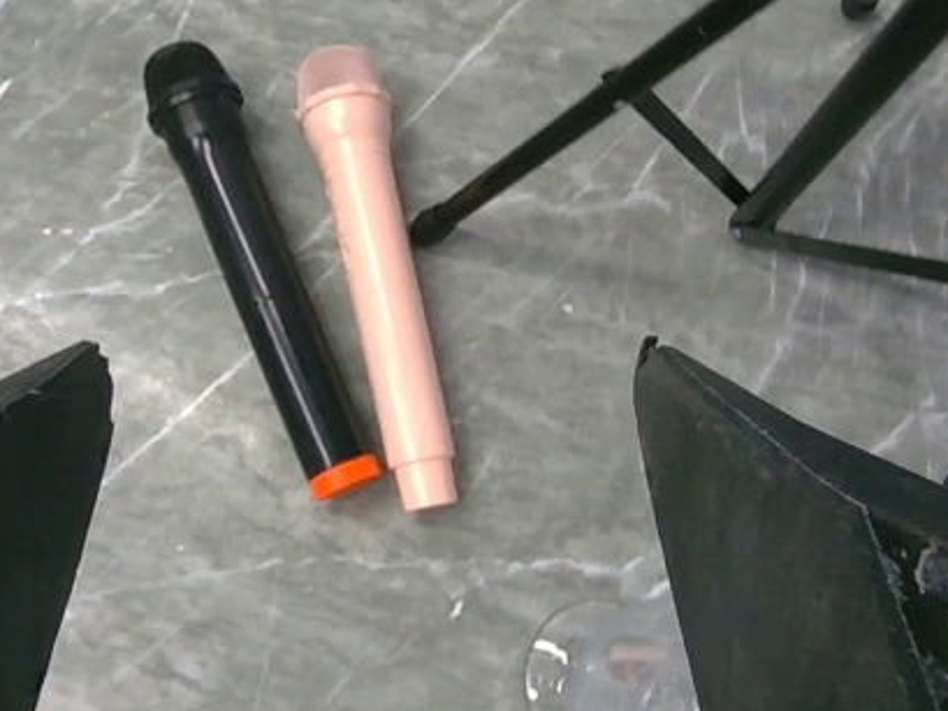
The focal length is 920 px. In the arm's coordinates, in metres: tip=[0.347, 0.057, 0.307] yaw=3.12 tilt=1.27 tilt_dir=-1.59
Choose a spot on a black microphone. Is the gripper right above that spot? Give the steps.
Black microphone: pixel (193, 96)
Where the gripper would land: (409, 539)
Offset right in the picture ≈ -0.106 m
Offset up in the picture ≈ 0.206 m
Picture right, in the arm's axes = (cos(yaw), sin(yaw)) = (cos(3.12), sin(3.12)) = (-1.000, 0.022)
Picture up, in the arm's axes = (-sin(yaw), cos(yaw)) = (-0.022, -1.000)
Move = offset right × picture right + offset up × picture up = -0.106 × (-1.000, 0.022) + 0.206 × (-0.022, -1.000) = (0.101, -0.208) m
New position = tip + move = (0.347, 0.057) + (0.101, -0.208) = (0.448, -0.151) m
Length of the move = √(0.101² + (-0.208)²) = 0.231 m
Lined up (within 0.02 m)? 0.231 ≥ 0.02, so no
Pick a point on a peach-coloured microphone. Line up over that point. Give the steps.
Peach-coloured microphone: pixel (344, 96)
Where the gripper would land: (409, 539)
Offset right in the picture ≈ -0.031 m
Offset up in the picture ≈ 0.205 m
Picture right, in the arm's axes = (cos(yaw), sin(yaw)) = (cos(3.12), sin(3.12)) = (-1.000, 0.022)
Picture up, in the arm's axes = (-sin(yaw), cos(yaw)) = (-0.022, -1.000)
Move = offset right × picture right + offset up × picture up = -0.031 × (-1.000, 0.022) + 0.205 × (-0.022, -1.000) = (0.026, -0.206) m
New position = tip + move = (0.347, 0.057) + (0.026, -0.206) = (0.373, -0.149) m
Length of the move = √(0.026² + (-0.206)²) = 0.208 m
Already lined up (within 0.02 m)? 0.208 ≥ 0.02, so no
